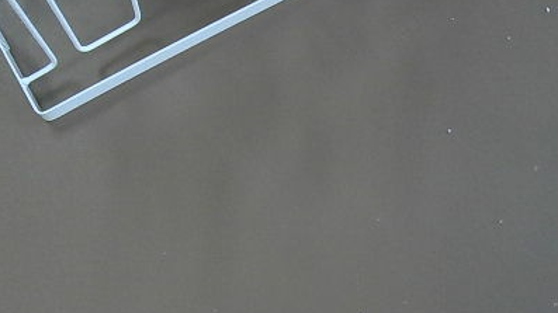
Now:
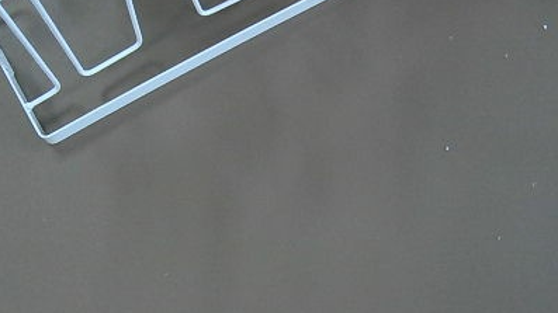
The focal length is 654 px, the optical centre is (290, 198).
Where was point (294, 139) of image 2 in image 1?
[294, 119]
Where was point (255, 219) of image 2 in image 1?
[253, 199]
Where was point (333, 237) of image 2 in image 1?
[332, 218]
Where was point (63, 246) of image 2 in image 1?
[60, 224]
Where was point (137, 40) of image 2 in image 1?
[135, 15]
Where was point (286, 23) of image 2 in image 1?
[286, 1]
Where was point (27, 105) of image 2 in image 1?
[23, 81]
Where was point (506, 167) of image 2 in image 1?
[506, 150]
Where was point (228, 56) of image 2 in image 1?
[228, 34]
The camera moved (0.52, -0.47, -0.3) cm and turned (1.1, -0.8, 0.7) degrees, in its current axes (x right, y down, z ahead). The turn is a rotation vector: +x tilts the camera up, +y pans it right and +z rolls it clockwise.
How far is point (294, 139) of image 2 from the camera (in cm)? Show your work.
Match in image 1: (294, 119)
Lens distortion: small
Without the rotation = (294, 119) rotated by (-1.1, 0.8, -0.7) degrees = (302, 132)
Shift in x = 302 − 294 = 8 px, too small to triangulate
Depth ≈ 42.8 cm
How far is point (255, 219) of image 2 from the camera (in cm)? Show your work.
Match in image 1: (253, 199)
Lens distortion: small
Without the rotation = (253, 199) rotated by (-1.1, 0.8, -0.7) degrees = (262, 212)
Shift in x = 262 − 255 = 7 px, too small to triangulate
Depth ≈ 41.7 cm
